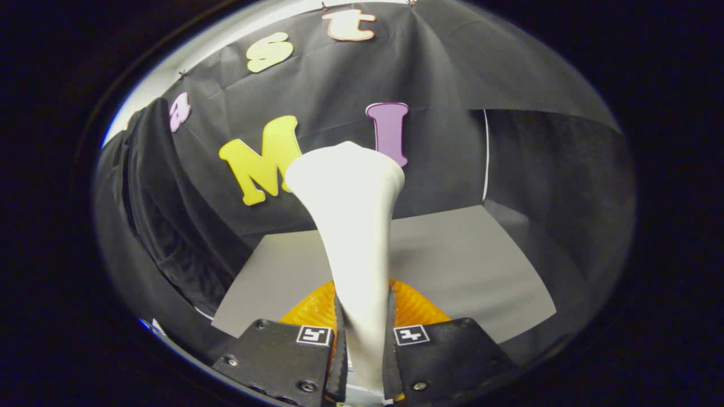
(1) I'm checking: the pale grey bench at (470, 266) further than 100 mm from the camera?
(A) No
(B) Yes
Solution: B
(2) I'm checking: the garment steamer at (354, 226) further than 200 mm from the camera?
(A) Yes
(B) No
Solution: B
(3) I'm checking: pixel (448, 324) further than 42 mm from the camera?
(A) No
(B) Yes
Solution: B
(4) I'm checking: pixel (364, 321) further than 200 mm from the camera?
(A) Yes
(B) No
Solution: B
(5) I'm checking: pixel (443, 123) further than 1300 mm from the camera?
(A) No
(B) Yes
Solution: A
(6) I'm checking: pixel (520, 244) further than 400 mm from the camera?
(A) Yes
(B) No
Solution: A
